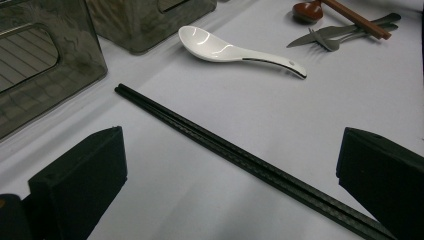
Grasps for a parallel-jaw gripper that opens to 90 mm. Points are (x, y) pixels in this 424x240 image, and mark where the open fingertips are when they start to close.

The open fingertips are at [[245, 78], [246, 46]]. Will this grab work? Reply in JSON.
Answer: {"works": true}

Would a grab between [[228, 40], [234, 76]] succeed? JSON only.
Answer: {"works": true}

